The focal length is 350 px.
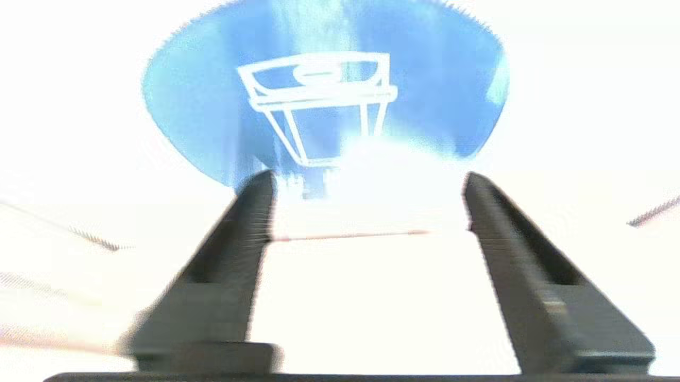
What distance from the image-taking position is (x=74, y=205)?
6.62 inches

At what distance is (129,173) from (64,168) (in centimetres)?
2.5

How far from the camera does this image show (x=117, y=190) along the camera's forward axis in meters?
0.152

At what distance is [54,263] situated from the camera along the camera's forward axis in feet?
0.674

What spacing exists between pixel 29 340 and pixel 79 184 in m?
0.155

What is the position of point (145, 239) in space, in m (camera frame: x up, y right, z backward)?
(-0.026, -0.114, -0.206)

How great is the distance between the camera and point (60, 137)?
11.8cm

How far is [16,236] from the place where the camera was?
0.177m

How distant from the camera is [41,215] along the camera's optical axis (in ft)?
0.589

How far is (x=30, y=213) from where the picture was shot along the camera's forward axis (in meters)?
0.176

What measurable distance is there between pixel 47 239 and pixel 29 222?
0.015m

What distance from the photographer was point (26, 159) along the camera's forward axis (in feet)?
0.436

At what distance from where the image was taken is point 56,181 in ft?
0.485

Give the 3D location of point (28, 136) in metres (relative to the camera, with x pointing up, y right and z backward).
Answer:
(0.021, -0.107, -0.120)

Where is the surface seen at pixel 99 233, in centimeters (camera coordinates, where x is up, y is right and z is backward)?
(-2.2, -13.9, -20.2)
